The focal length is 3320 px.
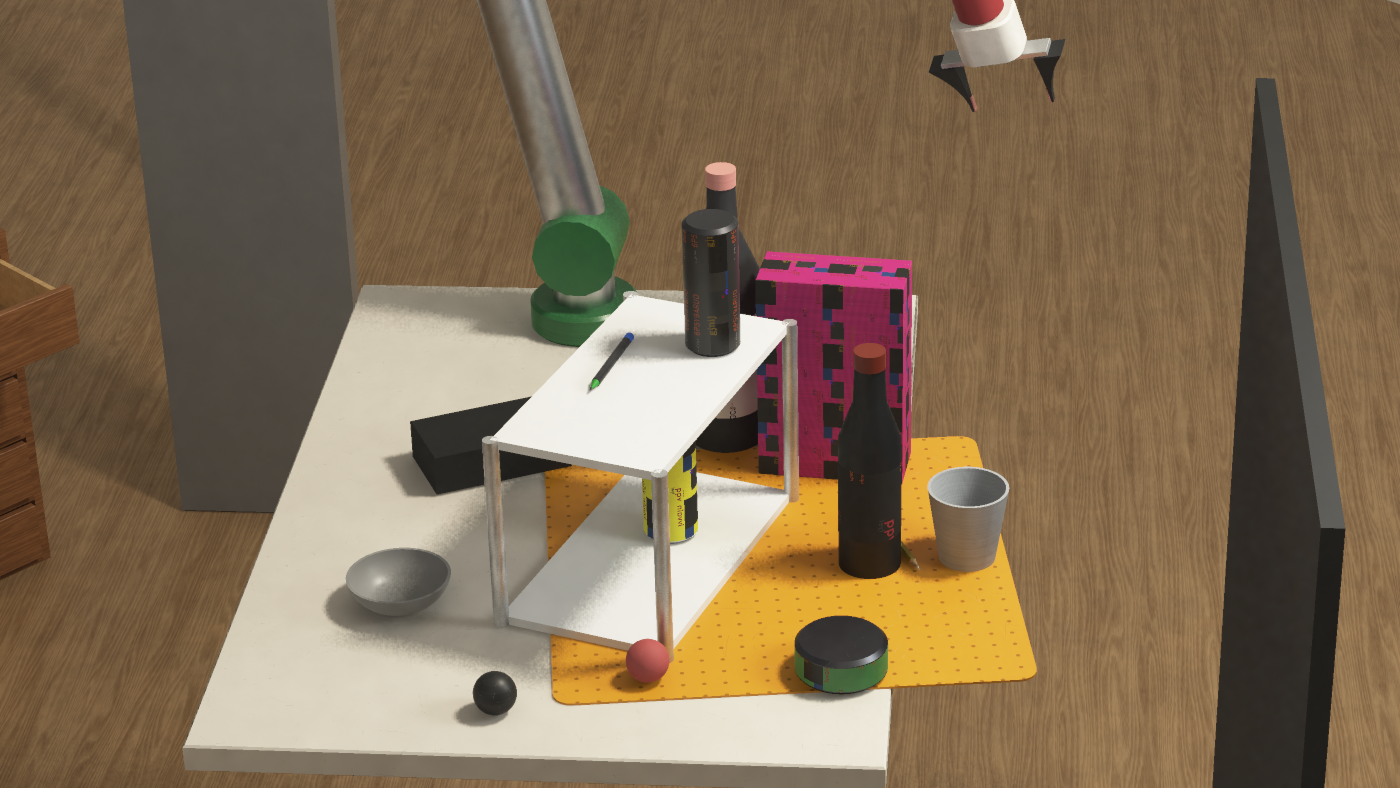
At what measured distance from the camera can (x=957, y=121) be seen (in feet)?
20.50

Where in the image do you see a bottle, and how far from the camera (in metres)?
(869, 474), 3.104 metres

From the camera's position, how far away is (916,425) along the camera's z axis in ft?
17.17

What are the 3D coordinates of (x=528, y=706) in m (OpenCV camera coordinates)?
(-0.155, 0.282, 2.989)

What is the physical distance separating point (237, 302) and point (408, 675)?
1918mm

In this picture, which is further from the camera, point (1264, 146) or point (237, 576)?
point (237, 576)

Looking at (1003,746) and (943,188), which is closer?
(1003,746)

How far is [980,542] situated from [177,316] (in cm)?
204.4

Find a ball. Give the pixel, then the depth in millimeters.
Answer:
[494,693], 2954 millimeters

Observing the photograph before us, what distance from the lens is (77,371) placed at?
546.1cm

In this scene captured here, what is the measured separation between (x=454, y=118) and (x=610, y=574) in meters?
3.25

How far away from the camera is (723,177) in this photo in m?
3.25

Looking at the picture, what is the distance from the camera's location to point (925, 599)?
3.13 metres

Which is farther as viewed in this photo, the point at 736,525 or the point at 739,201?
the point at 739,201

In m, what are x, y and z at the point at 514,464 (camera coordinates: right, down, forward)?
(-0.187, 0.071, 3.335)

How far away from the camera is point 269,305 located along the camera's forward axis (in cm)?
486.7

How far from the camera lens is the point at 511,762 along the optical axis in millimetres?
2925

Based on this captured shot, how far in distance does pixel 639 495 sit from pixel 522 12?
533 mm

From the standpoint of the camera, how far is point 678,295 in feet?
12.12
